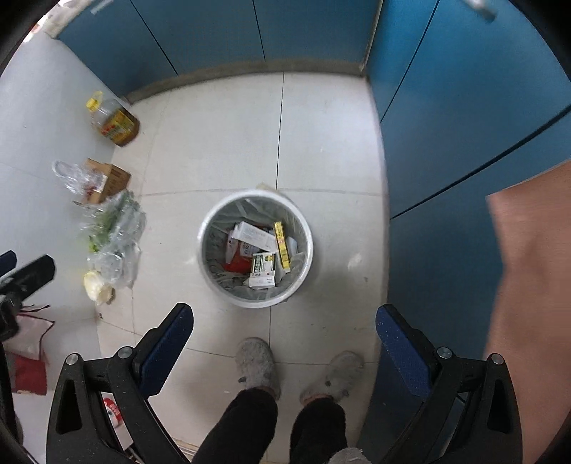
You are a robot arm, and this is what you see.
Would turning the camera right reduce the error in centring the matt brown cardboard carton at pixel (114, 180)? Answer: no
If the image were flipped horizontally, which would be further left, the glossy plastic oil bottle at pixel (114, 123) or the slippers? Answer: the slippers
Would the glossy plastic oil bottle at pixel (114, 123) mostly fit inside a crop of the image's left half? Answer: yes
